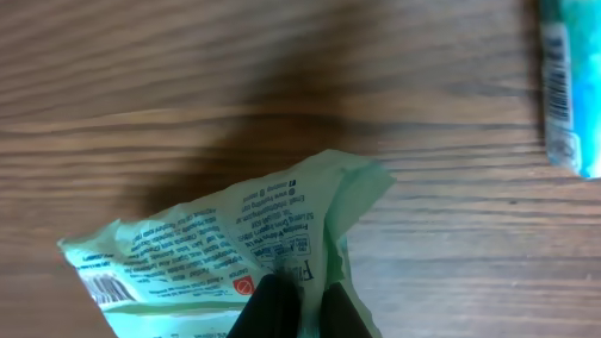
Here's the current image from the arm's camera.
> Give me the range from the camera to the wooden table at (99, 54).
15.4 cm
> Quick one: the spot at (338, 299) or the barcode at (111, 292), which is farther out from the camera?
the barcode at (111, 292)
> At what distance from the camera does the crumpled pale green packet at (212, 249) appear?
10.2 cm
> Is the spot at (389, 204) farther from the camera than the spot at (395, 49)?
yes
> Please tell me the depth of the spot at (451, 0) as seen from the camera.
12.6 cm
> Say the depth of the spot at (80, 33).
15.2 cm
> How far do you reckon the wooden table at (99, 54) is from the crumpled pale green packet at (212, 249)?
10.2 cm
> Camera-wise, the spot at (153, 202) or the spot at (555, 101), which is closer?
the spot at (555, 101)
